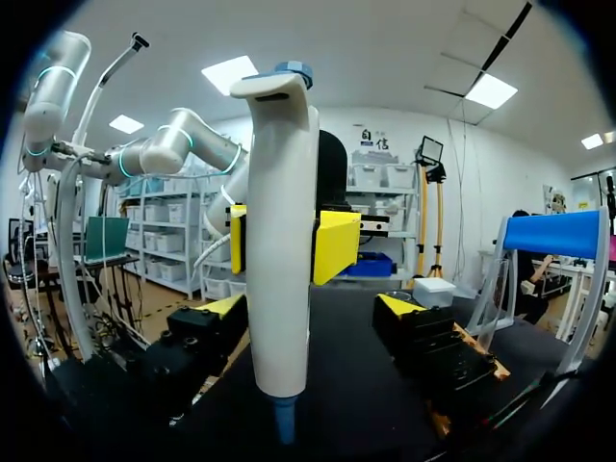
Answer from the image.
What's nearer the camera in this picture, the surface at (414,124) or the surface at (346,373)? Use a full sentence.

In this photo, of the surface at (414,124) and the surface at (346,373), the one closer to the camera is the surface at (346,373).

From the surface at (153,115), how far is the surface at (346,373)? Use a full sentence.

A string stretched from the surface at (153,115) to the surface at (346,373) would measure 3.78 m.

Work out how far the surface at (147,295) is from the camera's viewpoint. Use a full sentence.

Along the camera's viewing axis, the surface at (147,295) is 1.89 m out.

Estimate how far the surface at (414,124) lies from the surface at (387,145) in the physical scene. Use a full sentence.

The surface at (387,145) and the surface at (414,124) are 0.56 m apart.

